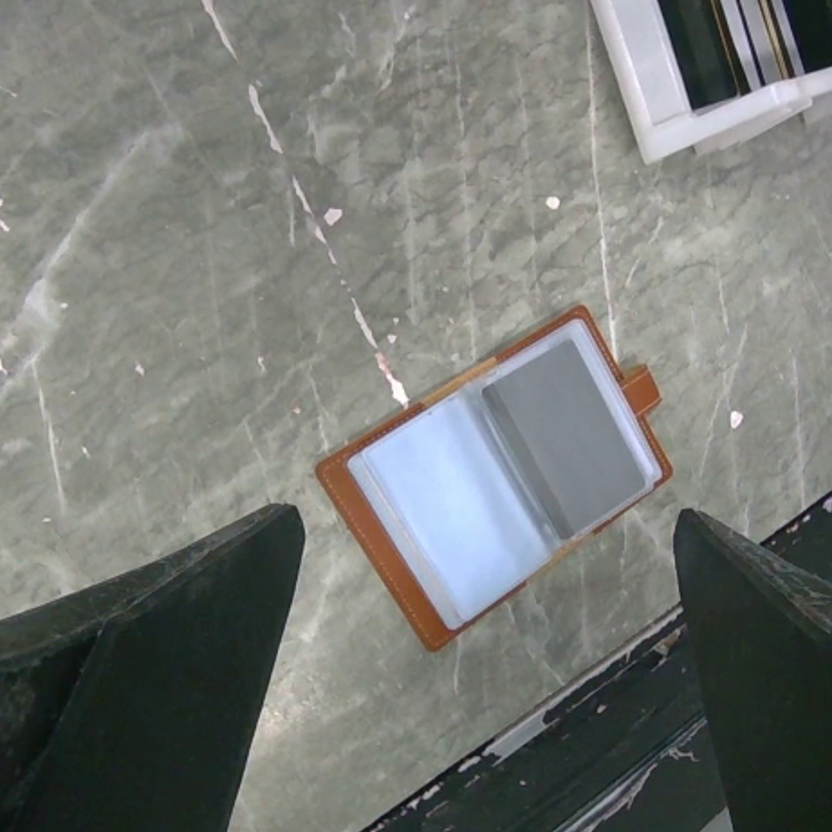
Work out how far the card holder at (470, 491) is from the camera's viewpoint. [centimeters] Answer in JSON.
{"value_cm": 32.9}
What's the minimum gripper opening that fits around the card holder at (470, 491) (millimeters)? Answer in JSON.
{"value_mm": 102}
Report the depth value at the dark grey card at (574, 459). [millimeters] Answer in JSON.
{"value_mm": 348}
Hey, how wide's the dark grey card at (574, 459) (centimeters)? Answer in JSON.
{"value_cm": 5.6}
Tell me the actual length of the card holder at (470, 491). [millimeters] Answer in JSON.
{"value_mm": 168}
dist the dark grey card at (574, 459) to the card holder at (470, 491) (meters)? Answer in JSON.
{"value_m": 0.056}
